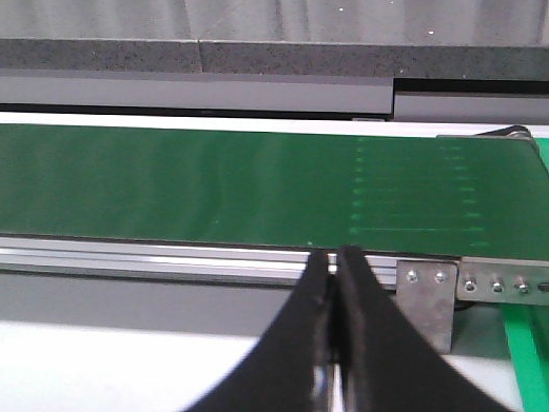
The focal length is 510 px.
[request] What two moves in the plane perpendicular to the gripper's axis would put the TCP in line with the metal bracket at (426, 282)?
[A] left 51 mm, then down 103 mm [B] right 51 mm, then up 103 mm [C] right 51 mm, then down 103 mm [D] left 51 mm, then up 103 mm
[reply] [C]
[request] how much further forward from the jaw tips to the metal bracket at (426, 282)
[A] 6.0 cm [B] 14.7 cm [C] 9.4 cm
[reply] [B]
